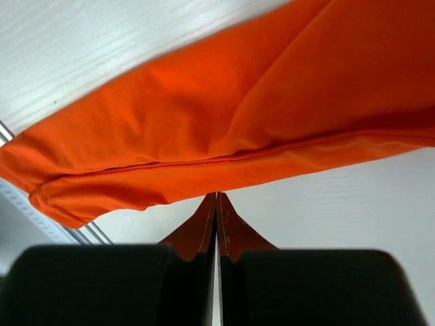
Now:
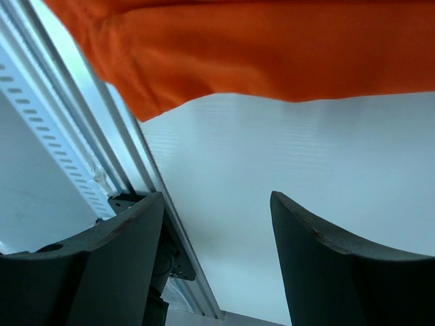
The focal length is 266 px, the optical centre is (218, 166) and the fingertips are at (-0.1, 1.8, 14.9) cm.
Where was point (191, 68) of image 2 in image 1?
[89, 202]
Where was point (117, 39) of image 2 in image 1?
[39, 198]
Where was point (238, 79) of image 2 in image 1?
[117, 203]
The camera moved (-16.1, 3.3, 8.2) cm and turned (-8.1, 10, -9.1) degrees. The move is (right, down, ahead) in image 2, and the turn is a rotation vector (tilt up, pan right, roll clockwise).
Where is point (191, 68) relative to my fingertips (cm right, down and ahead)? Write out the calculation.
In image 1: (89, 202)
Lens distortion: small
Corrected for the turn = (89, 202) rotated by (8.1, -10, 9.1) degrees = (25, 139)
Parallax in x = 25 - 191 = -166 px
Pixels from centre = 25 - 218 = -193 px
Depth = (focal length * move right - pixels from centre * move ahead) / parallax = (266 * (-16.1) - (-193) * 8.2) / (-166) = (-4282.6 - (-1582.6)) / (-166) = -2700 / (-166) = 16.3 cm
Right of the camera = (x - centre x) * depth / focal length = (191 - 218) * 16.3 / 266 = -1.7 cm
Down from the camera = (y - centre y) * depth / focal length = (68 - 166) * 16.3 / 266 = -6.0 cm
From the fingertips = (right, down, depth) - fingertips = (-1.7, -6.0, 16.3) - (-0.1, 1.8, 14.9) = (-1.6, -7.8, 1.4) cm
Would the fingertips close on that exact spot? no
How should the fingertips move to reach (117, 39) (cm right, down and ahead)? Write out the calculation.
In image 1: (39, 198)
Lens distortion: small
Corrected for the turn = (39, 198) rotated by (8.1, -10, 9.1) degrees = (-39, 125)
Parallax in x = -39 - 117 = -156 px
Pixels from centre = -39 - 218 = -257 px
Depth = (focal length * move right - pixels from centre * move ahead) / parallax = (266 * (-16.1) - (-257) * 8.2) / (-156) = (-4282.6 - (-2107.4)) / (-156) = -2175.2 / (-156) = 13.9 cm
Right of the camera = (x - centre x) * depth / focal length = (117 - 218) * 13.9 / 266 = -5.3 cm
Down from the camera = (y - centre y) * depth / focal length = (39 - 166) * 13.9 / 266 = -6.6 cm
From the fingertips = (right, down, depth) - fingertips = (-5.3, -6.6, 13.9) - (-0.1, 1.8, 14.9) = (-5.2, -8.4, -1.0) cm
Would the fingertips close on that exact spot? no
